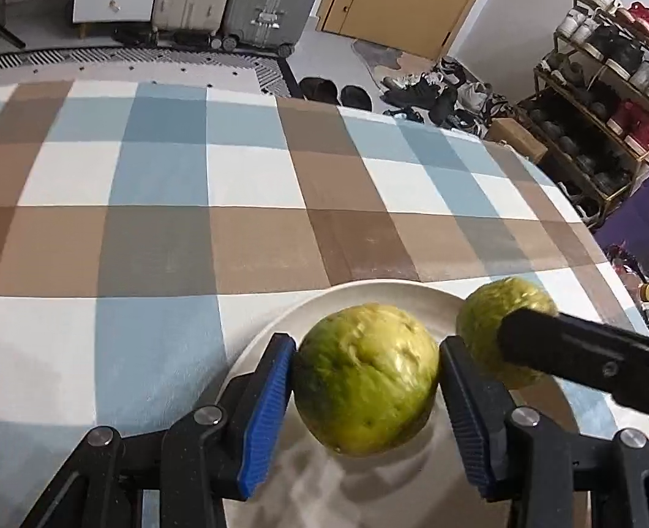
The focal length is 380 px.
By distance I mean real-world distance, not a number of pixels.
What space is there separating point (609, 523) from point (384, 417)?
6.5 cm

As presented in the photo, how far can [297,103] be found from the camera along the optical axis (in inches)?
15.08

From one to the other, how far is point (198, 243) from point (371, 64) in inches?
93.05

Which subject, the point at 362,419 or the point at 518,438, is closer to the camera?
the point at 518,438

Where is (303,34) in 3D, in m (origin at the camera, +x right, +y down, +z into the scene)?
(-0.176, -1.543, 2.226)

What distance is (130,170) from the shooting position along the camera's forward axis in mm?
252

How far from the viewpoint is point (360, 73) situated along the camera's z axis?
2.037 meters

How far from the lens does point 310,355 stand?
0.110 meters

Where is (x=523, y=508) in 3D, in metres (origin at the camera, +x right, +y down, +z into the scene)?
(0.032, 0.042, 0.048)

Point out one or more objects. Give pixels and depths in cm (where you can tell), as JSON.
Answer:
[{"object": "shoe rack", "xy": [615, 65], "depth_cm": 111.3}, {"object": "yellow wrinkly fruit", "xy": [499, 315]}, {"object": "tabletop", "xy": [144, 203], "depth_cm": 23.9}, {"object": "green bumpy fruit", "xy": [364, 380], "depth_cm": 9.9}]

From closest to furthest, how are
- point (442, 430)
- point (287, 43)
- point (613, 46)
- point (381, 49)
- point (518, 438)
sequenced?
point (518, 438) → point (442, 430) → point (613, 46) → point (287, 43) → point (381, 49)

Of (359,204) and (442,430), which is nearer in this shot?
(442,430)

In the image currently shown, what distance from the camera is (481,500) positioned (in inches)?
6.77

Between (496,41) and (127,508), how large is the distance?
10.340ft

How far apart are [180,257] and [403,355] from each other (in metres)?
0.168

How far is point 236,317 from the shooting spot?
8.37 inches

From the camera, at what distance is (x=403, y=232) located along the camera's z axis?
1.002 feet

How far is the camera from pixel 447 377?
10.1 centimetres
